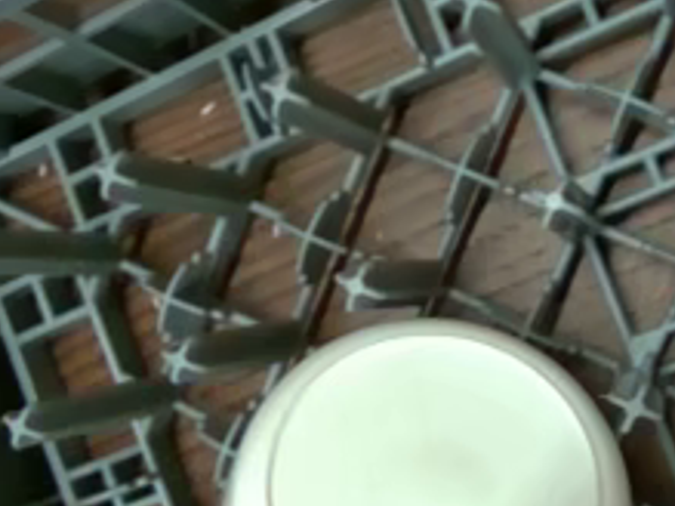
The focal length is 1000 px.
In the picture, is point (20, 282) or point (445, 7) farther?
point (20, 282)

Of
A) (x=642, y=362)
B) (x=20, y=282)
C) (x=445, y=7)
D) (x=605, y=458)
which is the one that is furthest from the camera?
(x=20, y=282)

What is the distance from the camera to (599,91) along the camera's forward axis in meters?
0.305

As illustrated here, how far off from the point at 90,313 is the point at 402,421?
155 mm

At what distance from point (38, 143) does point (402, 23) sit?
0.446ft

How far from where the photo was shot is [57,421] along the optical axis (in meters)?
0.287

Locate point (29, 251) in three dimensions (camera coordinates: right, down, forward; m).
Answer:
(-0.092, 0.000, 0.313)

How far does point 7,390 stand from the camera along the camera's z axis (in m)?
0.370

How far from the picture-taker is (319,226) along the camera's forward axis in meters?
0.330

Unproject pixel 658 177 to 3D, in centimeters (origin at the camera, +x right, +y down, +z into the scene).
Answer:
(9.8, -2.3, 30.1)

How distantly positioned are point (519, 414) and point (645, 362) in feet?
0.238

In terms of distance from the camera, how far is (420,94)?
0.336 m

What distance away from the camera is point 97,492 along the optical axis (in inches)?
14.34

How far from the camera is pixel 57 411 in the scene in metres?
0.288

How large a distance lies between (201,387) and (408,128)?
0.115 meters

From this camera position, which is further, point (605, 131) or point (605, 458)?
point (605, 131)

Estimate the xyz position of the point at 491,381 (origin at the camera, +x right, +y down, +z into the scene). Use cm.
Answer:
(4.0, 3.3, 25.1)

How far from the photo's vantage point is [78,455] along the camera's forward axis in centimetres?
36.9

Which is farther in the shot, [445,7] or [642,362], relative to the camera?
[445,7]

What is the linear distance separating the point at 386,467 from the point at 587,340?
0.102 m

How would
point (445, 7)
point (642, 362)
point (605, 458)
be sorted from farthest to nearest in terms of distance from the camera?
point (445, 7) > point (642, 362) > point (605, 458)

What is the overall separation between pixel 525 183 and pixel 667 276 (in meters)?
0.054

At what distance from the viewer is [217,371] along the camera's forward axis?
0.277m
